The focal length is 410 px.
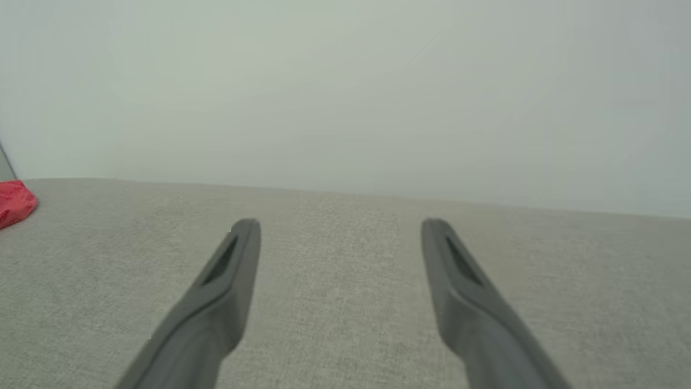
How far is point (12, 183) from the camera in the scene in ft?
1.692

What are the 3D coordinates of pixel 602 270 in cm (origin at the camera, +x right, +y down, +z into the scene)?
(20.1, 5.9, 31.6)

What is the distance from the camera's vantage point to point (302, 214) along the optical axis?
42.5cm

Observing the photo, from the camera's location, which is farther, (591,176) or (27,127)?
(27,127)

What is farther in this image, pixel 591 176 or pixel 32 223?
pixel 591 176

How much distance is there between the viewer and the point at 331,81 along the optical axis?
2.019 ft

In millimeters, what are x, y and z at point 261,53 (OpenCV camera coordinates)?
(-129, -217, 626)

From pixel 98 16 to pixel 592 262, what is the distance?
790mm

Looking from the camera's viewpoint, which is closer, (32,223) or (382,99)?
(32,223)

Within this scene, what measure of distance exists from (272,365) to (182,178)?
0.612m

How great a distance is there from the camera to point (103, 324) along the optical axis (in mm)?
284

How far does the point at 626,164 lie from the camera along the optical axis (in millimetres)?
554

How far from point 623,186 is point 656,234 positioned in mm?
229

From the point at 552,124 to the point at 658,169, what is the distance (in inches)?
5.99

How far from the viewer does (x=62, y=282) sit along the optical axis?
33.1 centimetres

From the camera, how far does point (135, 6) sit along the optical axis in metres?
0.649

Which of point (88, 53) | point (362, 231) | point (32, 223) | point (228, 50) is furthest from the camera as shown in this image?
point (88, 53)

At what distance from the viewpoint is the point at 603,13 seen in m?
0.491

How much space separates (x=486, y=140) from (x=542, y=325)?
1.223 ft

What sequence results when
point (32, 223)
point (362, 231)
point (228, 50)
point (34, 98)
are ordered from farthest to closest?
point (34, 98), point (228, 50), point (32, 223), point (362, 231)

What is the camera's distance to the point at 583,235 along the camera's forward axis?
14.51 inches

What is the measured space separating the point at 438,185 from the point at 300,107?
0.251m

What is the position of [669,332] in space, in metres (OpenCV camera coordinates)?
(0.208, 0.089, 0.255)
